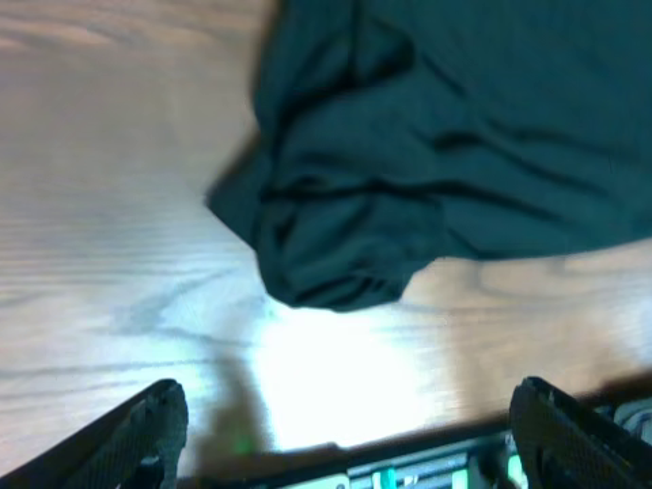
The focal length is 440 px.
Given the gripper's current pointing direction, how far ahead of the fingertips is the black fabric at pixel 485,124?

About 329 millimetres.

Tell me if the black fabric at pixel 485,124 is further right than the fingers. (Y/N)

Y.

